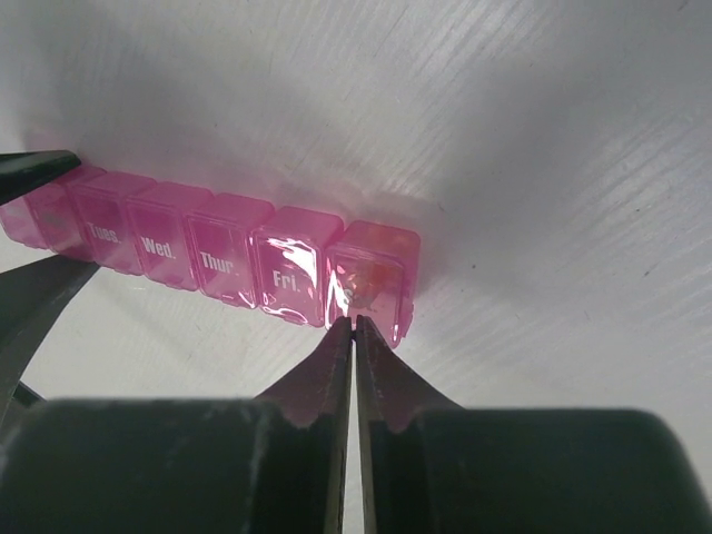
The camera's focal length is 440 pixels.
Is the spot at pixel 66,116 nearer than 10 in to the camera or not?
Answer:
Yes.
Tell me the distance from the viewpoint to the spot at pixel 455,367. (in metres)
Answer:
0.177 m.
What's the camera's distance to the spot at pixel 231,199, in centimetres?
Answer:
16.7 cm.
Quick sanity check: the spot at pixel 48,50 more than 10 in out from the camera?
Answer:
No.
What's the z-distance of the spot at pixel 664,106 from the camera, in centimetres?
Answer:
10.7 cm.
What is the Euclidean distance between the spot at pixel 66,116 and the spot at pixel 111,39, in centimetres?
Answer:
4.9 cm.
